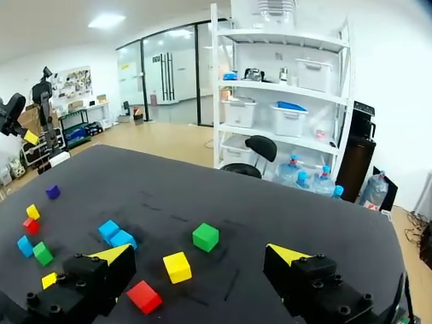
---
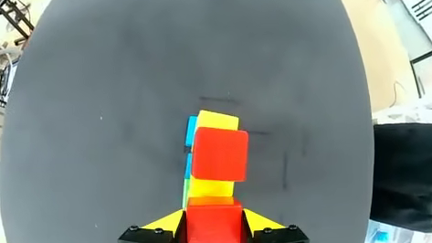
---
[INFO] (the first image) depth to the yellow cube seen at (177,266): 0.220 metres
